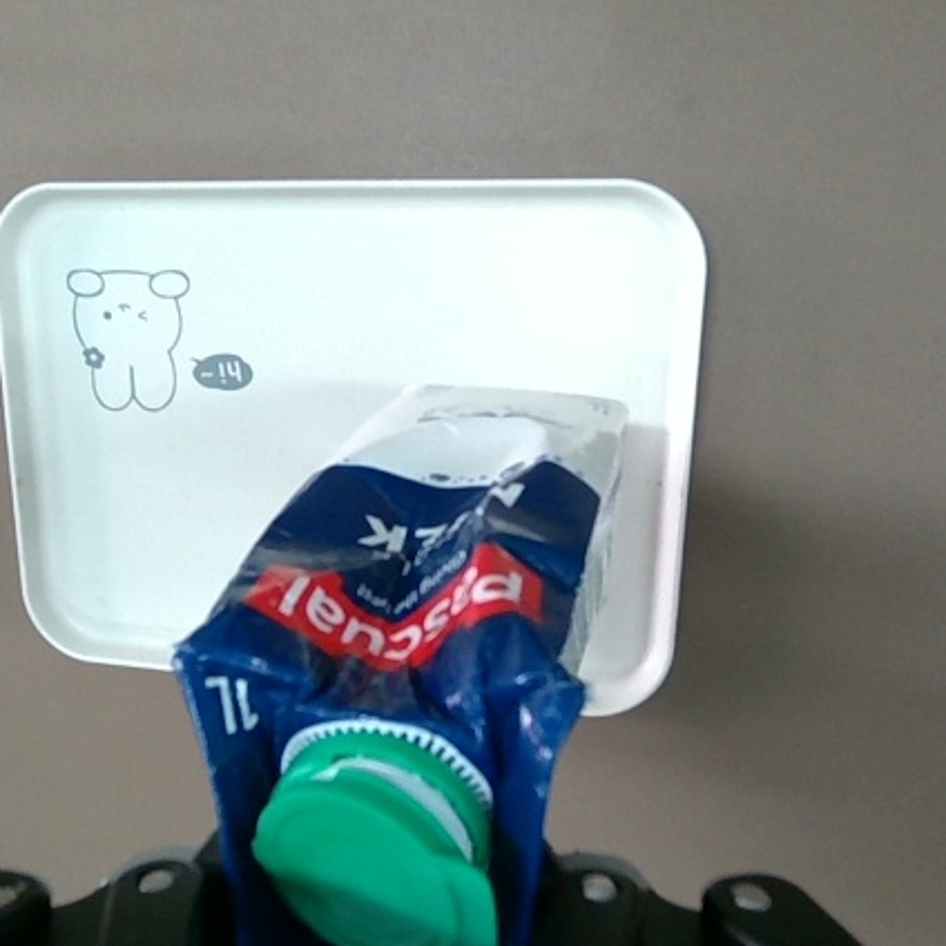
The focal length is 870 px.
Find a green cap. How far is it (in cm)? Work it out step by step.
Pixel: (375, 831)
Edge pixels: (253, 848), (487, 848)
Size in the image = 487 - 253 = 234 px
Real size: about 3.2 cm
Distance = focal length * real size / size in the image = 870 * 3.2 / 234 = 11.9 cm
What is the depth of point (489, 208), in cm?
34.8
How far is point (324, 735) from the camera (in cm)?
12.0
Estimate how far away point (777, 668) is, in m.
0.368
